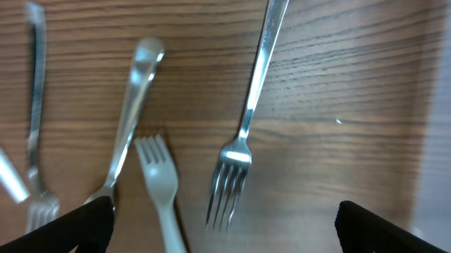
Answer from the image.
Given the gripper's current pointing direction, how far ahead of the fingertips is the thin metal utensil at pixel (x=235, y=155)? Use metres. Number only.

0.076

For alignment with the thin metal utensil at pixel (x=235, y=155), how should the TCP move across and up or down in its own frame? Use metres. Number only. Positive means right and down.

(0.008, 0.024)

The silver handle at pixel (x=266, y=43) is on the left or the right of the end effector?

right

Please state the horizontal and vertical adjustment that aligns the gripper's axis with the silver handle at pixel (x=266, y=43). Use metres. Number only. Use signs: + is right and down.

(0.029, -0.055)

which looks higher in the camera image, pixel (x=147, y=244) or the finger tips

the finger tips

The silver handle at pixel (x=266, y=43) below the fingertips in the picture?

no

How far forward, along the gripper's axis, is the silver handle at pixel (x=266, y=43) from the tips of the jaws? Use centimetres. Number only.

9.5

